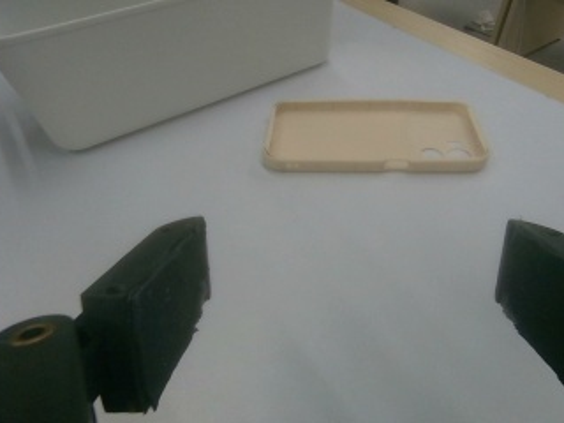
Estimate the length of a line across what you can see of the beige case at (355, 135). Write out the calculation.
Physical span ≈ 16.7 cm
Edges: (268, 135), (480, 135)
Span in pixels = 480 - 268 = 212 px
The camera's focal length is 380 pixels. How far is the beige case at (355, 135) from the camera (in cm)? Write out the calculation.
Depth = focal length * physical span / span in pixels = 380 * 16.7 / 212 = 29.9 cm
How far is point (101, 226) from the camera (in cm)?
24.9
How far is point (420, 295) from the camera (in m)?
0.211
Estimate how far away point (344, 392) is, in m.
0.178
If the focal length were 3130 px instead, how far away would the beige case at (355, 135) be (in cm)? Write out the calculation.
Depth = focal length * physical span / span in pixels = 3130 * 16.7 / 212 = 246.6 cm
